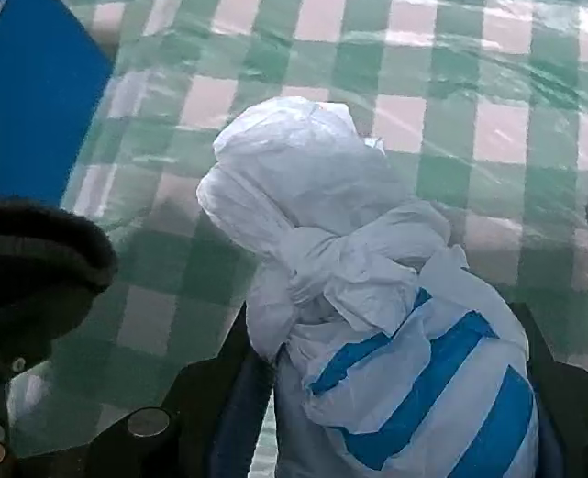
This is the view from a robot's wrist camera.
If I'm looking through this camera, how far away is the spot at pixel (399, 379)? Roughly is fine.
=> The spot at pixel (399, 379) sits about 85 millimeters away.
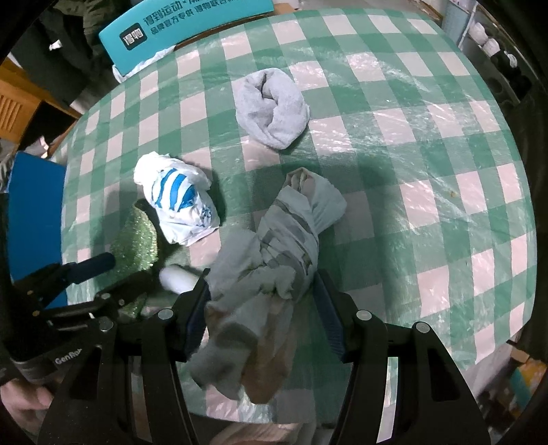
If I'm looking through this camera, how far away is the spot at pixel (391, 337)? Roughly is fine.
=> The spot at pixel (391, 337) sits about 63 millimeters away.
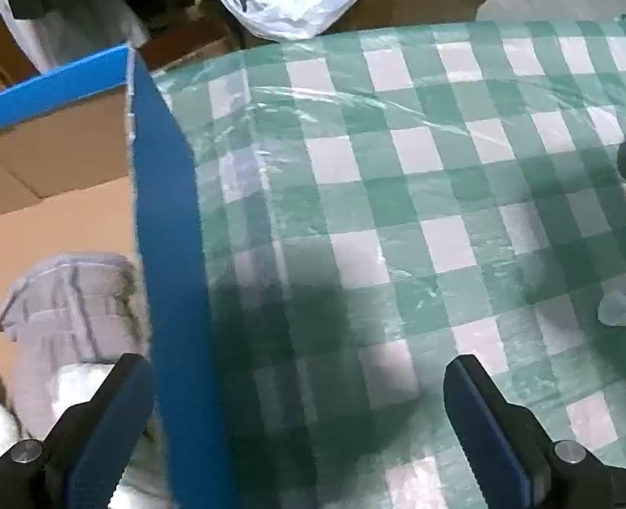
If I'm looking through this camera, how far away is the spot at pixel (259, 477)? Roughly is fine.
=> The spot at pixel (259, 477) sits about 219 millimeters away.
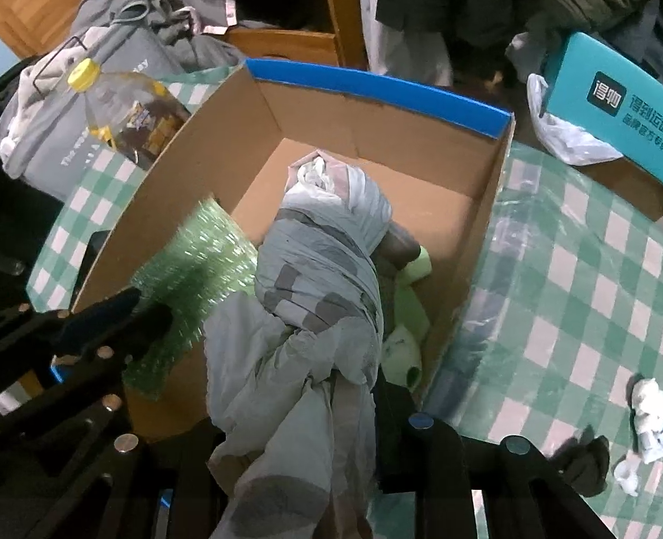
If I'm looking through this camera, how far away is the spot at pixel (165, 163)? Roughly is fine.
=> The spot at pixel (165, 163) sits about 219 millimeters away.
